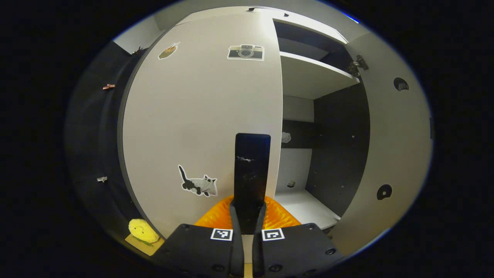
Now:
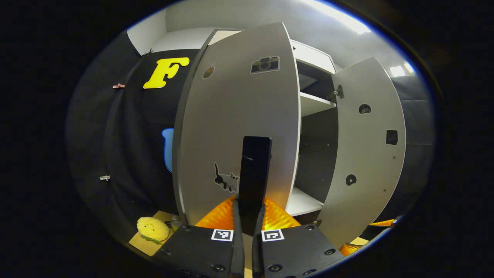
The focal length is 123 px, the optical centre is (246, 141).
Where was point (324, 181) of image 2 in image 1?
[345, 187]
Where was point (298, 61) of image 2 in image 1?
[296, 23]
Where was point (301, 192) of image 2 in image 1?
[313, 200]
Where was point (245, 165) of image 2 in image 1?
on the gripper
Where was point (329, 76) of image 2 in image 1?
[341, 46]
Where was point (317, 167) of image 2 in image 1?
[336, 168]
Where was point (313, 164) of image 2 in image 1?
[332, 163]
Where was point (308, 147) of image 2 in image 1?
[325, 140]
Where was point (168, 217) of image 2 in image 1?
hidden
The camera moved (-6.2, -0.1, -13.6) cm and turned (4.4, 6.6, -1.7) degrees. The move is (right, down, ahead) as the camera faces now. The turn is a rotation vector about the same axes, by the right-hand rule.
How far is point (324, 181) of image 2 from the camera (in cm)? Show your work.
In image 1: (345, 187)
Lens distortion: too large to triangulate
Depth: about 40.2 cm
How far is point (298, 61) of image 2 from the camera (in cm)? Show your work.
In image 1: (296, 23)
Lens distortion: too large to triangulate
Depth: about 31.4 cm
